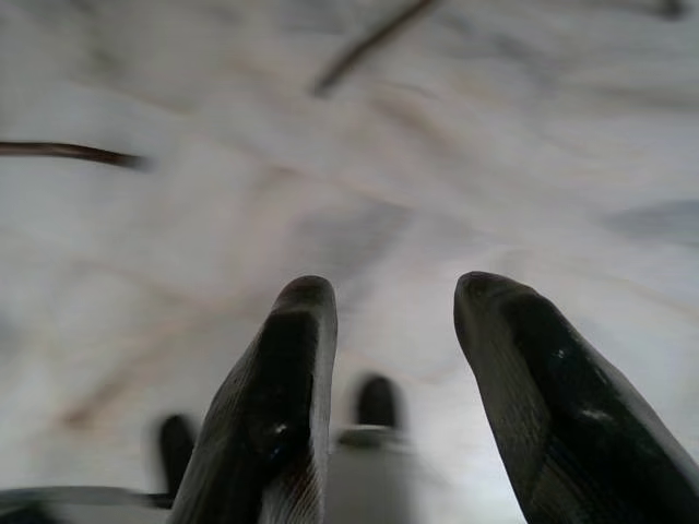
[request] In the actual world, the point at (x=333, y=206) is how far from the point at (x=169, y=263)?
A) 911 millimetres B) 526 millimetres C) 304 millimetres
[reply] C
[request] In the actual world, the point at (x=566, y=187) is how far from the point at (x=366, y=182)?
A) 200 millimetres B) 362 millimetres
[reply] B
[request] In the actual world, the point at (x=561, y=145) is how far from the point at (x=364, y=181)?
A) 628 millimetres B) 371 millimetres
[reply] B
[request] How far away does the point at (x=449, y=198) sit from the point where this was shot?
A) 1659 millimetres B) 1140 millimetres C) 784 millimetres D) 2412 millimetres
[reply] C
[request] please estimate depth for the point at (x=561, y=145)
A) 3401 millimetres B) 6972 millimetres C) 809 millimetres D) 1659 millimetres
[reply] C
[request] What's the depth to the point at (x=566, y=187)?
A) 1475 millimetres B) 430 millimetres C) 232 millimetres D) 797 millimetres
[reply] D
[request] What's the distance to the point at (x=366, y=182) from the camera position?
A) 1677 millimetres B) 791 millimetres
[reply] B
